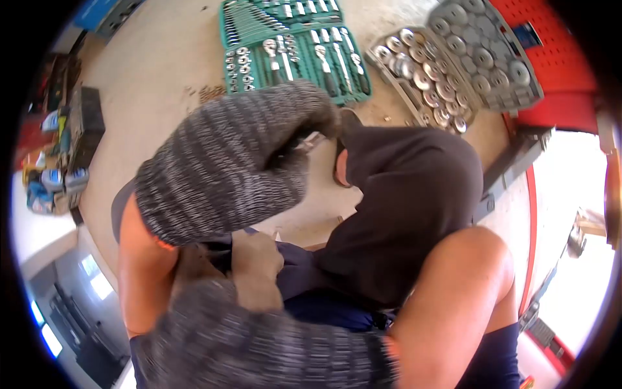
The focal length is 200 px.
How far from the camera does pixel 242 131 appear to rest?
0.280ft

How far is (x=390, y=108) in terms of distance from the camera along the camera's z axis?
623 mm

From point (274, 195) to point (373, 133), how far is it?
1.141ft

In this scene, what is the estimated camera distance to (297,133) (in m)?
0.15

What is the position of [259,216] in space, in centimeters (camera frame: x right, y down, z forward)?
(-3.5, 1.0, 11.7)

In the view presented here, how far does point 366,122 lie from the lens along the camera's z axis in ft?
2.10

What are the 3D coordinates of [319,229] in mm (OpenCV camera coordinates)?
(8, 111, 723)

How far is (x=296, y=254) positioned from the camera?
0.39m

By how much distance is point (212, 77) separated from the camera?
568 mm

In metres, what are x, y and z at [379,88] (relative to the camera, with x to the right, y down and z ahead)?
(0.223, -0.395, 0.604)

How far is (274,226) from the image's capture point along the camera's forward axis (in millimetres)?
702

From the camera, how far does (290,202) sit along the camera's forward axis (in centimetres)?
12.6

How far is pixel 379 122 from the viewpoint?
633mm
